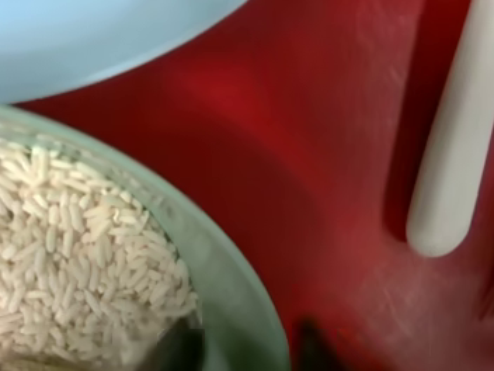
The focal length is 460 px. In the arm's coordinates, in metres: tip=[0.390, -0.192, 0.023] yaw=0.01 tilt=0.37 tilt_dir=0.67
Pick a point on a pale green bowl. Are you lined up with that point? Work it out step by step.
Pale green bowl: at (219, 262)
Spot straight below the gripper: (241, 337)
Error right in the image ≈ -0.004 m
Error up in the image ≈ 0.016 m
Image right, in the arm's axes = (cos(yaw), sin(yaw)) = (cos(0.01), sin(0.01)) = (1.000, 0.010)
Image up, in the arm's axes = (-sin(yaw), cos(yaw)) = (-0.010, 1.000)
Move = error right × image right + error up × image up = -0.004 × (1.000, 0.010) + 0.016 × (-0.010, 1.000) = (-0.004, 0.016) m
New position = tip + move = (0.390, -0.192) + (-0.004, 0.016) = (0.386, -0.176) m
Distance to move = √((-0.004)² + 0.016²) = 0.016 m
Lined up (within 0.02 m)? 0.016 < 0.02, so yes
